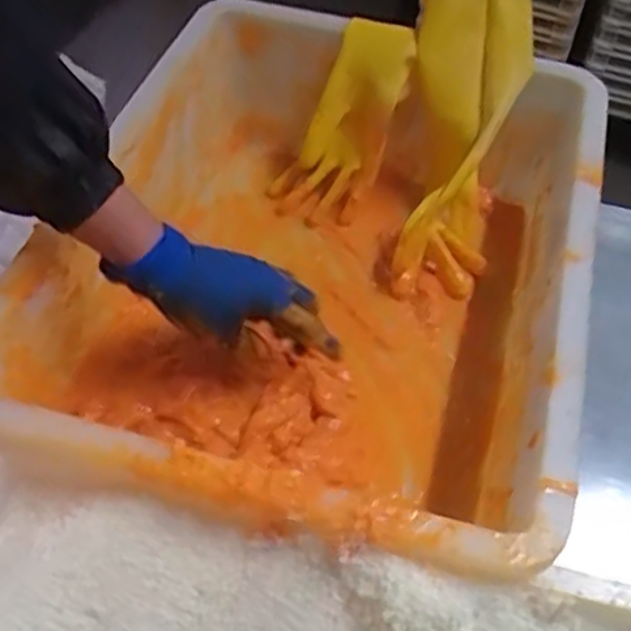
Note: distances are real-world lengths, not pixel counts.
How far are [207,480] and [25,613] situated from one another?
12.5 cm

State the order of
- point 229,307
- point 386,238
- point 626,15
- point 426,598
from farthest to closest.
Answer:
point 626,15 → point 386,238 → point 229,307 → point 426,598

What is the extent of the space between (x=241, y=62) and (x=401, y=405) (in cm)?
38.7

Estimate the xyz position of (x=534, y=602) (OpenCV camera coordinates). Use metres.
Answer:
(0.121, 0.158, 0.438)

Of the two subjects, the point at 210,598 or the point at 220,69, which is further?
the point at 220,69

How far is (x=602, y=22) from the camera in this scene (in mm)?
1920

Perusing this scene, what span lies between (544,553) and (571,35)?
1831 millimetres

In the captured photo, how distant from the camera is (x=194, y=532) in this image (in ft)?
1.50

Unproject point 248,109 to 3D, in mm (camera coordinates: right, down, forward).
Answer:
(-68, -210, 827)

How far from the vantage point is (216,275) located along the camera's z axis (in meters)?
0.55

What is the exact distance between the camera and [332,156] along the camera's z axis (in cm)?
81.3

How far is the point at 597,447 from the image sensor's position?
630 mm

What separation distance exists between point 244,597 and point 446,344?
321 mm

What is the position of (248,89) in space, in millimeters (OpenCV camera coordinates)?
(-67, -228, 820)

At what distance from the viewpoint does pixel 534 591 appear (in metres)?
0.44

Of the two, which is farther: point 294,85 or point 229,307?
point 294,85

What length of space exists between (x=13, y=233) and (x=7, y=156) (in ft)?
0.94

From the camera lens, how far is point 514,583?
0.43 metres

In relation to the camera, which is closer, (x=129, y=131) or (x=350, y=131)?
(x=129, y=131)

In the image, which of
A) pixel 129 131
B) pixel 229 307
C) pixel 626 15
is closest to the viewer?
pixel 229 307

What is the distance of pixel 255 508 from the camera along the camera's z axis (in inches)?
17.20

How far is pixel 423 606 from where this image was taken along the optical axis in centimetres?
41.9

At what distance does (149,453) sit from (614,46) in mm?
1877
